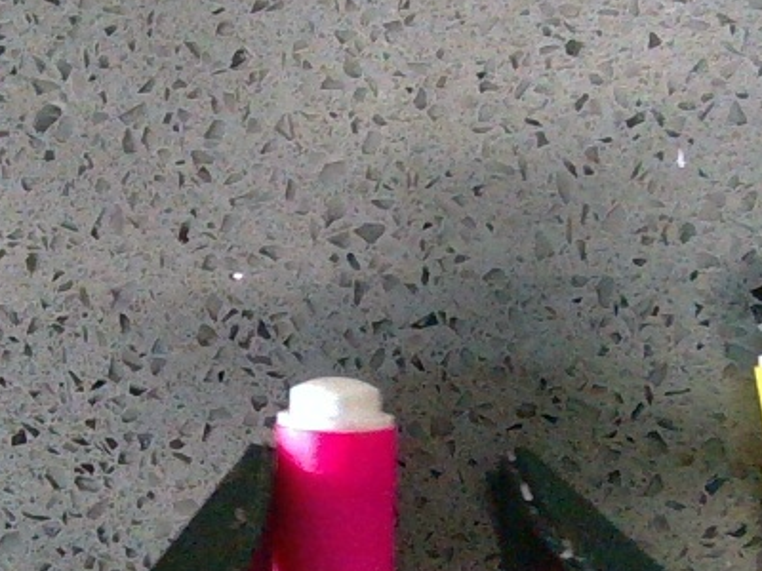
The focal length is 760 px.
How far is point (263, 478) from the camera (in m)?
0.090
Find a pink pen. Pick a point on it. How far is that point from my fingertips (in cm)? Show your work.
Where the fingertips would meet: at (368, 468), depth ~ 10.0 cm
Pink pen: at (336, 442), depth ~ 8.6 cm
Forward = object depth - fingertip depth = 8.6 - 10.0 = -1.4 cm
Right of the fingertips ~ -0.5 cm
Down from the fingertips ~ -0.6 cm
Total distance = sqrt(forward**2 + right**2 + down**2) = sqrt((-1.4)**2 + (-0.5)**2 + (-0.6)**2) = 1.6 cm
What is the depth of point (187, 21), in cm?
11.4
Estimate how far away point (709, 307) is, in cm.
10.0
